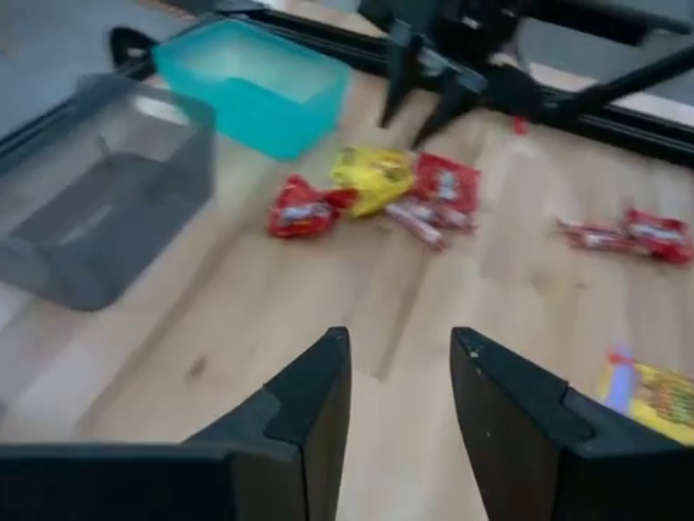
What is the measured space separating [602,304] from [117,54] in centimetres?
63.0

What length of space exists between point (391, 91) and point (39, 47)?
256.4cm

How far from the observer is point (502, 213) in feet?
1.569

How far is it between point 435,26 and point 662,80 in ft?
1.040

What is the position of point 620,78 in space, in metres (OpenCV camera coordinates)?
(0.324, -0.215, 0.543)

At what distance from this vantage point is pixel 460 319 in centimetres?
38.5

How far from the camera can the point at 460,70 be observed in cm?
38.7

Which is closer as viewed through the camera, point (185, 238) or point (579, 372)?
point (579, 372)

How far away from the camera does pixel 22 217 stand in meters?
0.411

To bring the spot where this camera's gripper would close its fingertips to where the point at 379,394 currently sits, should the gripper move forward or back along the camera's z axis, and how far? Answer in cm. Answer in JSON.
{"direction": "forward", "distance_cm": 22.6}

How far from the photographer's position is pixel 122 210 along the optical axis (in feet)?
1.089

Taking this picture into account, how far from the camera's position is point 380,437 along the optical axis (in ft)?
1.030

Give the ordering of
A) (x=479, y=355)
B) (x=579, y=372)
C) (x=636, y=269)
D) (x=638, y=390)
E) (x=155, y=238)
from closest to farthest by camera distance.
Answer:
(x=479, y=355) < (x=638, y=390) < (x=579, y=372) < (x=155, y=238) < (x=636, y=269)

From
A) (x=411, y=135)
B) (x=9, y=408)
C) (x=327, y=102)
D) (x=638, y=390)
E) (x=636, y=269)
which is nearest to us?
(x=9, y=408)

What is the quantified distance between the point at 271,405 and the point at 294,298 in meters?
0.317

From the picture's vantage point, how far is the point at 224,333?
14.06 inches

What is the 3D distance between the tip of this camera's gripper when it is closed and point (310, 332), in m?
0.261

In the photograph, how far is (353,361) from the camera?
1.150 feet

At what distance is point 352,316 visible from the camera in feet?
1.239

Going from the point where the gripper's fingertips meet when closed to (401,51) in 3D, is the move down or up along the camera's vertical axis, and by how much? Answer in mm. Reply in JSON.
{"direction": "up", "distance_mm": 201}

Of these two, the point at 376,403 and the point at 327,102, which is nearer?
the point at 376,403

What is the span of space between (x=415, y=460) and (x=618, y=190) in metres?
0.402

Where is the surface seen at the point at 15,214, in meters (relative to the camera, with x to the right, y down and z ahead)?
(-0.288, -0.039, 0.411)

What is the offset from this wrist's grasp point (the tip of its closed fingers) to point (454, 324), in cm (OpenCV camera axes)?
(7.5, 3.3, 27.2)

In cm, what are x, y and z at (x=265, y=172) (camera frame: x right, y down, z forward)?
(-8.4, -9.0, 48.6)

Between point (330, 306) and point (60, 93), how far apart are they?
2.220 m

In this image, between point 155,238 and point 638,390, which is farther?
point 155,238
